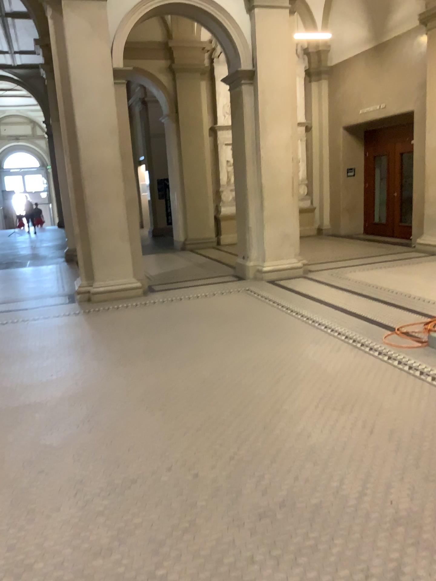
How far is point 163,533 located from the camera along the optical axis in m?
2.17

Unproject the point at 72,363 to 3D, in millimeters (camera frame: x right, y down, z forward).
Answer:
(-1303, 714, 4375)

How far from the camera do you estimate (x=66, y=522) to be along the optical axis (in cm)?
227

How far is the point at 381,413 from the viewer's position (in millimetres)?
3162

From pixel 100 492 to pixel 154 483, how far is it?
279 mm

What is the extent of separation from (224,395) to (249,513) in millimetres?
1331

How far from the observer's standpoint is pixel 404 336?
4.56 m

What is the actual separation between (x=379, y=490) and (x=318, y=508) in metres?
0.34

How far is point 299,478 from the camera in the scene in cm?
251

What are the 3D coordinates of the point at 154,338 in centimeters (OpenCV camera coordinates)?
(-64, 56, 498)

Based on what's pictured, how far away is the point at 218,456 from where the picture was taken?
2770 mm

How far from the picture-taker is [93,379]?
13.1ft

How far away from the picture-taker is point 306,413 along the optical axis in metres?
3.23

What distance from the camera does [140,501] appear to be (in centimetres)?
240

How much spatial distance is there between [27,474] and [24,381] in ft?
4.79

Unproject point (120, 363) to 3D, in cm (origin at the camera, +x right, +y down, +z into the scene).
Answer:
(-86, 71, 433)

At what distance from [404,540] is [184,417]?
1586mm
